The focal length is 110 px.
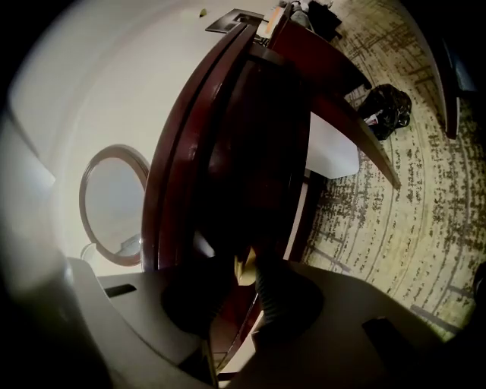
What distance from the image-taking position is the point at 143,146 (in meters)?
0.516

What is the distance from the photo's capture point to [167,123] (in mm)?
62

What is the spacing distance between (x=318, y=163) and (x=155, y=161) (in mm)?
715

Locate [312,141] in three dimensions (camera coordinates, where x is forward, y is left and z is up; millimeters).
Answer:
(415, -302, 239)

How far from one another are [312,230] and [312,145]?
0.608 metres

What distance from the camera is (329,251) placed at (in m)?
0.569

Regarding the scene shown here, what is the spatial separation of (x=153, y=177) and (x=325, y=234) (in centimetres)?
87.1

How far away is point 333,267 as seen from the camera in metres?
0.500

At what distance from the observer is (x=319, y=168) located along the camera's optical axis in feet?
1.966

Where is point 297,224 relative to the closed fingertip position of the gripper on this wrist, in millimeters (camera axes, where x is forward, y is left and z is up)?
(657, -406, -139)

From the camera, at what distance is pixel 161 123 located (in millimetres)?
520

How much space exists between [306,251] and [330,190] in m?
0.477

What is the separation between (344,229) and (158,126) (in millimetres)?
1230

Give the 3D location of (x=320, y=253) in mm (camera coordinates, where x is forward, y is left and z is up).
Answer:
(620, -519, -370)

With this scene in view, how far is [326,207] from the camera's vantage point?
674mm

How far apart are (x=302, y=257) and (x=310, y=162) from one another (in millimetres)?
678

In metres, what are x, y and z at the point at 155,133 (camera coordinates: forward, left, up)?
(0.521, 0.494, 0.372)

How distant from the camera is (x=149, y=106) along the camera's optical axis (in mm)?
487

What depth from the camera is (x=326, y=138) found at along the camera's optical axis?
38.5cm
